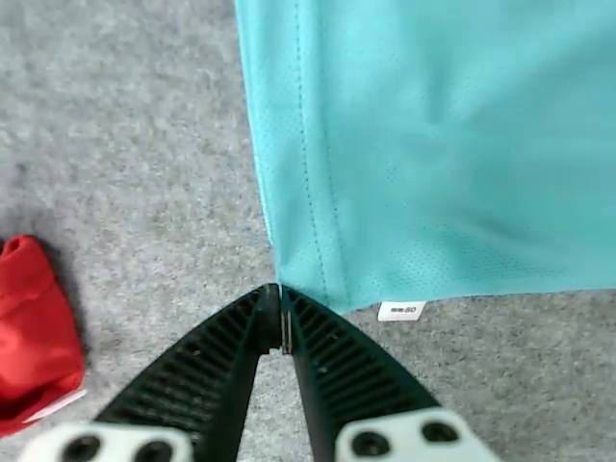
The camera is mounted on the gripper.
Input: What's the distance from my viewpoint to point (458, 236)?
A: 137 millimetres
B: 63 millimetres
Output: A: 137 millimetres
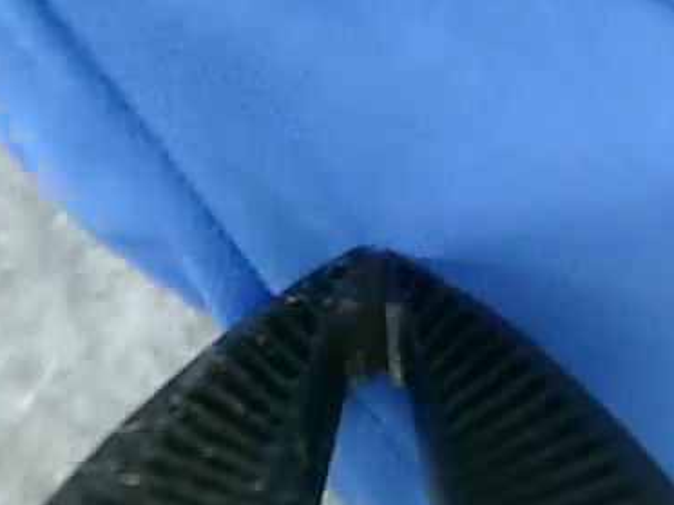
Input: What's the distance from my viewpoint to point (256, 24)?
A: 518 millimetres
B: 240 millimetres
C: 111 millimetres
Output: C: 111 millimetres
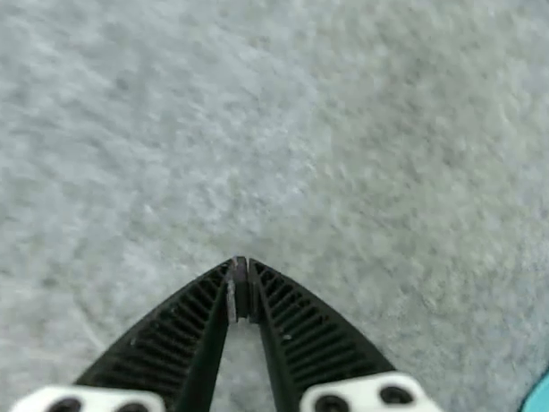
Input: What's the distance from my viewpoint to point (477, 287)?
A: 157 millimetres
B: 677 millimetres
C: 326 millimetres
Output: A: 157 millimetres
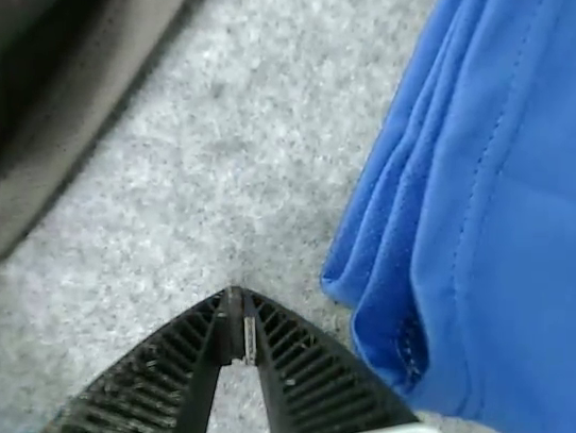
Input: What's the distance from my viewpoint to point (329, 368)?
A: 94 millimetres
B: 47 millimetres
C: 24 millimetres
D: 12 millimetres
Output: A: 94 millimetres
